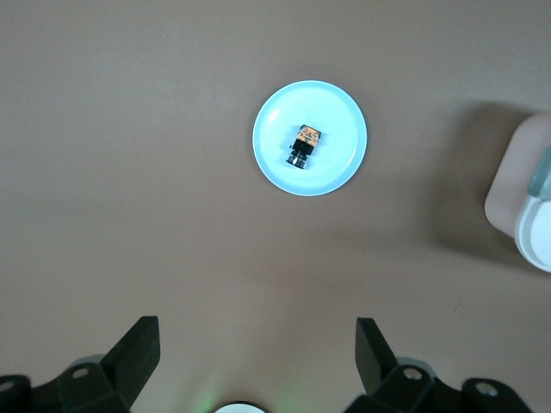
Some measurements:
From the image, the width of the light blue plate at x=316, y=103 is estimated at 19 cm.
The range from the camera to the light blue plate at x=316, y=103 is 54 cm.
